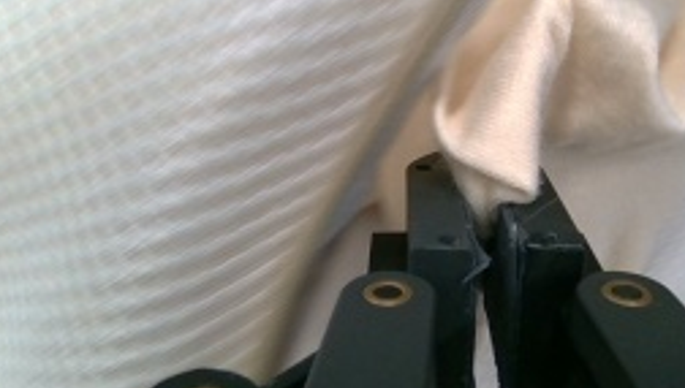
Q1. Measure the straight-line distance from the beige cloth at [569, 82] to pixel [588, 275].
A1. roughly 1.7 inches

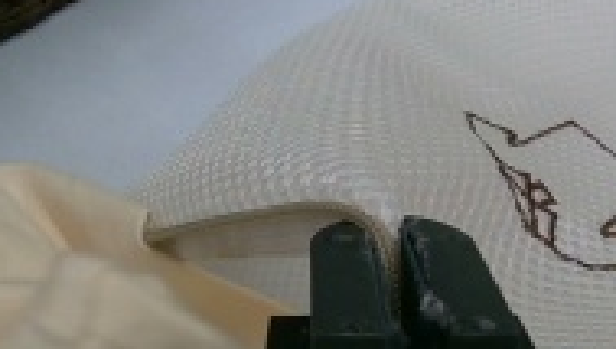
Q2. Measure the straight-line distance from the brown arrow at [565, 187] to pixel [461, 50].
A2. roughly 3.3 inches

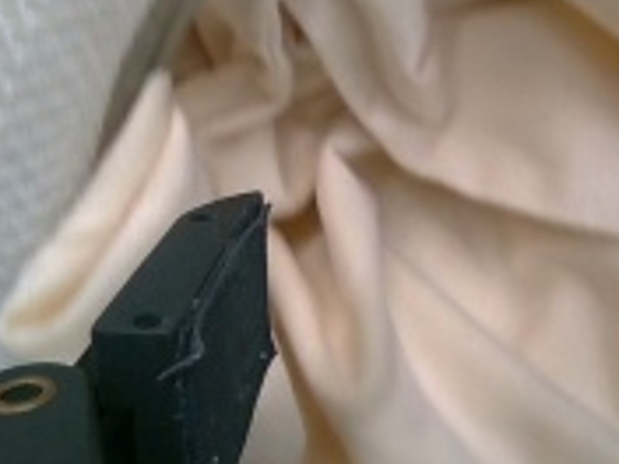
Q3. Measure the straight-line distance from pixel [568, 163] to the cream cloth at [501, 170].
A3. roughly 0.6 inches

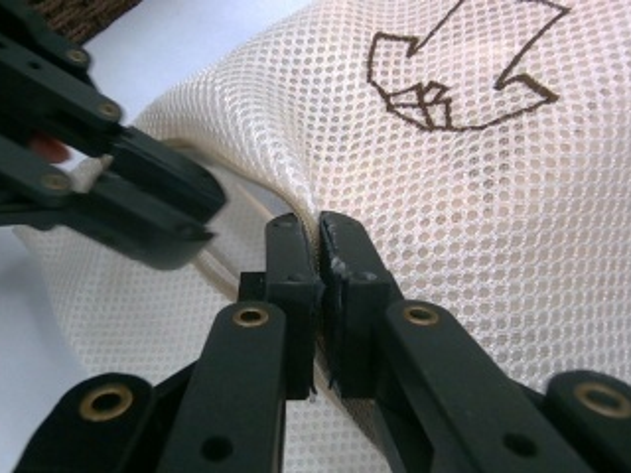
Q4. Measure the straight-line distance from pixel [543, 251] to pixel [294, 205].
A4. roughly 2.9 inches

